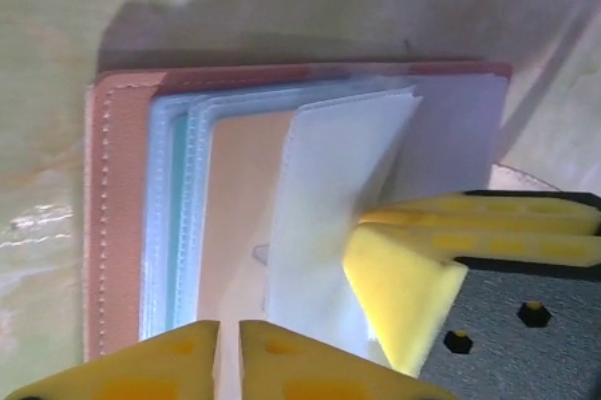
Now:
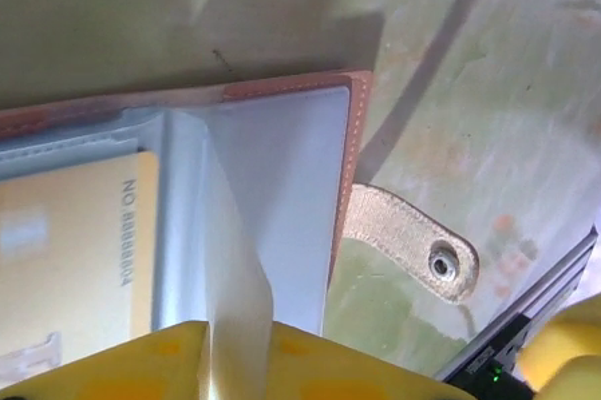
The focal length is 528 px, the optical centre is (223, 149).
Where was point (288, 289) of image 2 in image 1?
hidden
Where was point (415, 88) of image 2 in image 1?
[537, 93]
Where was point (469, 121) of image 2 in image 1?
[578, 130]
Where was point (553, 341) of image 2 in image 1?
moved
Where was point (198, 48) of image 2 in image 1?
[396, 37]
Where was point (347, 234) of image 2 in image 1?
hidden
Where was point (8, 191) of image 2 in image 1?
[296, 117]
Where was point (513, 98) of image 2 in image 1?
out of view
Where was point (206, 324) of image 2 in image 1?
on the gripper
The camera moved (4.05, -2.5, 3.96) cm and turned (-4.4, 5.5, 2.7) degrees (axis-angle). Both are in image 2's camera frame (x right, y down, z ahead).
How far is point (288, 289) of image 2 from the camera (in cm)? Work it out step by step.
Same point in image 1: hidden, so can't triangulate
Estimated depth ≈ 15.9 cm
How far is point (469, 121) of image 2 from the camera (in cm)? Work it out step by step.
Same point in image 1: (578, 130)
Lens distortion: small
Corrected for the turn = (578, 130) rotated by (4.4, -5.5, -2.7) degrees = (509, 77)
Parallax in y = 77 - 121 = -44 px
Pixels from centre = 77 - 149 = -72 px
Depth = (focal length × move down - pixels from centre × move ahead) / parallax = (528 × (-2.5) - (-72) × 3.96) / (-44) = (-1320 - (-285.12)) / (-44) = -1034.88 / (-44) = 23.5 cm
